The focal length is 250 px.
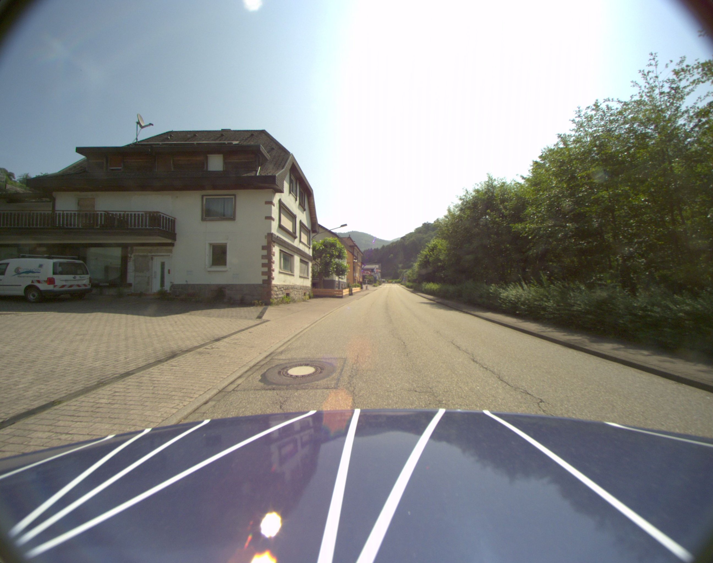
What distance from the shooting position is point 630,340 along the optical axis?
6.15 metres

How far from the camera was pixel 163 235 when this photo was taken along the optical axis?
13001 millimetres

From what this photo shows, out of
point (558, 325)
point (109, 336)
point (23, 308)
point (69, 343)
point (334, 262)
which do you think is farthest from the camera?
point (334, 262)

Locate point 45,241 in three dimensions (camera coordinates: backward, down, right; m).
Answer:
(-13.43, -2.28, -16.75)

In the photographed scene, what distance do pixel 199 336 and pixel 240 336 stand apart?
1101mm

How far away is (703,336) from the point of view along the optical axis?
4.79m

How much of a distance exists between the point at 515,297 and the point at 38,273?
20.0 m

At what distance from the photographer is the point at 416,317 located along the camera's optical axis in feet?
40.5

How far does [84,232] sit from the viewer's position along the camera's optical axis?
495 inches

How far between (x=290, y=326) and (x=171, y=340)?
3679 millimetres

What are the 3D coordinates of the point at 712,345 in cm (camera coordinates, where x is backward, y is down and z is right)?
(-461, 114, 653)

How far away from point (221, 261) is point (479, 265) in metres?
20.1

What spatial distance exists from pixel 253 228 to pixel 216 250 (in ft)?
15.2

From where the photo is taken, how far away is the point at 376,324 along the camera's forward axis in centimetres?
1050

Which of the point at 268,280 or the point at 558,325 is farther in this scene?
the point at 268,280

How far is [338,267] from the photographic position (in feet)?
89.0

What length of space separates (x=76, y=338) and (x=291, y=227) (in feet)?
41.4

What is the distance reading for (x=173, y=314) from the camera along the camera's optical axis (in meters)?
9.98

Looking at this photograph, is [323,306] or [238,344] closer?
[238,344]

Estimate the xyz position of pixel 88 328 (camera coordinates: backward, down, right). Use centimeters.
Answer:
(-701, 124, -754)

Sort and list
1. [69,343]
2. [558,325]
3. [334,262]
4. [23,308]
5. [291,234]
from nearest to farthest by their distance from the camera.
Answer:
[69,343] → [558,325] → [23,308] → [291,234] → [334,262]

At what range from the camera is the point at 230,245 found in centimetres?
1371

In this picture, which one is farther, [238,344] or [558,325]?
[558,325]
